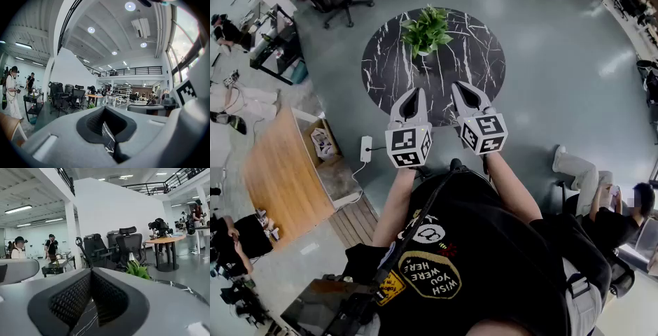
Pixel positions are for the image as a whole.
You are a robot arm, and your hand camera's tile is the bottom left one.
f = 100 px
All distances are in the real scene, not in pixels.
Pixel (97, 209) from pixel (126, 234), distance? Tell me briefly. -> Pixel (97, 209) and pixel (126, 234) sit about 2.35 m from each other.
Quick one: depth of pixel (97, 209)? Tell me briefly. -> The picture puts pixel (97, 209) at a depth of 3.73 m.
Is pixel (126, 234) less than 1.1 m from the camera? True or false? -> false
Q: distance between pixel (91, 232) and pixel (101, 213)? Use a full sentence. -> A string stretched from pixel (91, 232) to pixel (101, 213) would measure 0.87 m.
